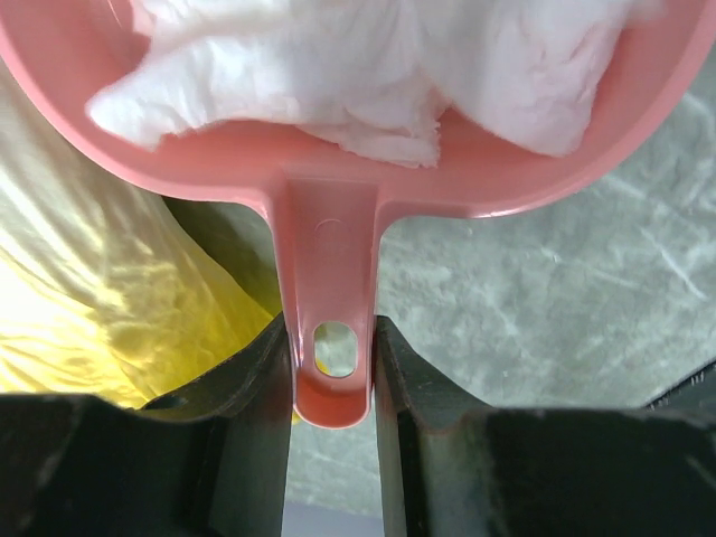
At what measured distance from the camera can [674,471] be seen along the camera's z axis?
0.03 m

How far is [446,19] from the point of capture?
89 millimetres

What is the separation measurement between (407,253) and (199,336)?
86 mm

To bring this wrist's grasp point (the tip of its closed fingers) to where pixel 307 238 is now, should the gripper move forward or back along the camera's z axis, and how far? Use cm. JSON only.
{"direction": "back", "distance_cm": 3.6}

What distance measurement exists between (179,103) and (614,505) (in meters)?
0.10

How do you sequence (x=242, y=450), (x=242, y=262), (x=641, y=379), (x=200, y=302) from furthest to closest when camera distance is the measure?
(x=641, y=379)
(x=242, y=262)
(x=200, y=302)
(x=242, y=450)

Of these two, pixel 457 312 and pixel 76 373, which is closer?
pixel 76 373

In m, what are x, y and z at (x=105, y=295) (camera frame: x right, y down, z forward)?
(-0.075, 0.007, 0.129)

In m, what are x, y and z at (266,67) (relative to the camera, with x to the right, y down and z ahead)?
(-0.020, -0.045, 0.097)

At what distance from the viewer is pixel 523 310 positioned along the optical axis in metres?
0.20

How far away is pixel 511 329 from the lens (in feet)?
0.68

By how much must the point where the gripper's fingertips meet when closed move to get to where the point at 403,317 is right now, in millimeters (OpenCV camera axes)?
(29, 5, 64)

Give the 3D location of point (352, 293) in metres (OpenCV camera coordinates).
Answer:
(-0.001, 0.006, 0.121)

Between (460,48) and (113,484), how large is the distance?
0.311 feet

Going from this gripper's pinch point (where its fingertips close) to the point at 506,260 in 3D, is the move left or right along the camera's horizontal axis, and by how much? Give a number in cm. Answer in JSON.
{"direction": "right", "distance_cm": 6.6}

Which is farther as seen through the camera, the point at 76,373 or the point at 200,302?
the point at 200,302

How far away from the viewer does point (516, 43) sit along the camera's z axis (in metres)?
0.09

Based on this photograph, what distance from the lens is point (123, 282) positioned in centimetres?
13.3

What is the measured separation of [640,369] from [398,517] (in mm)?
197

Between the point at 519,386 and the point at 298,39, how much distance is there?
21.7cm

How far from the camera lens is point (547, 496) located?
0.03m

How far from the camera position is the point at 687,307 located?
17.8 cm

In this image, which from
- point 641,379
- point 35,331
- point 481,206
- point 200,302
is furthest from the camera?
point 641,379

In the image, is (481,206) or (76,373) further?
(76,373)

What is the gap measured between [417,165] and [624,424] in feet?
0.27

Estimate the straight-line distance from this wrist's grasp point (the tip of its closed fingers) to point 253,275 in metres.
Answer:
0.07

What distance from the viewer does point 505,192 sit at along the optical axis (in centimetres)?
9.7
